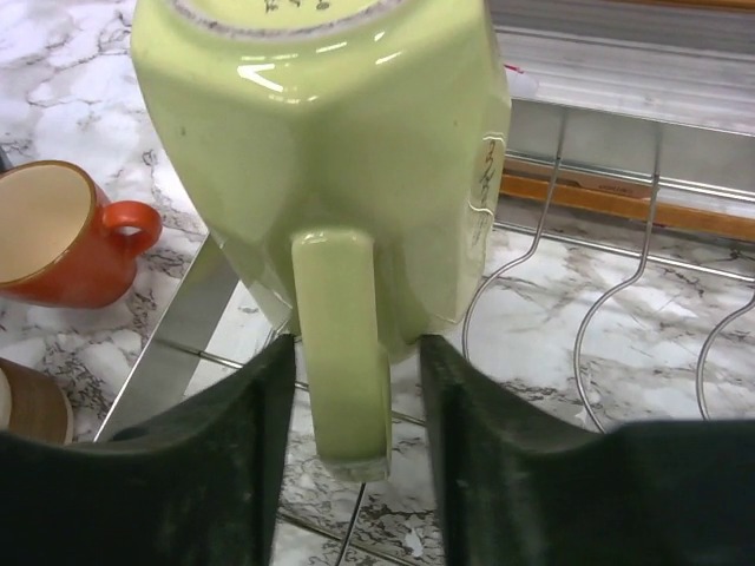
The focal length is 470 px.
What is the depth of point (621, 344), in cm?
20.5
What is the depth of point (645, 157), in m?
0.18
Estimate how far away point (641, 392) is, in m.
0.20
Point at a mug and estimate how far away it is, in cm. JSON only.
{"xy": [334, 132], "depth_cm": 6.9}
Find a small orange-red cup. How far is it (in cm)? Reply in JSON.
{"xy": [69, 248], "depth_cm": 18.7}
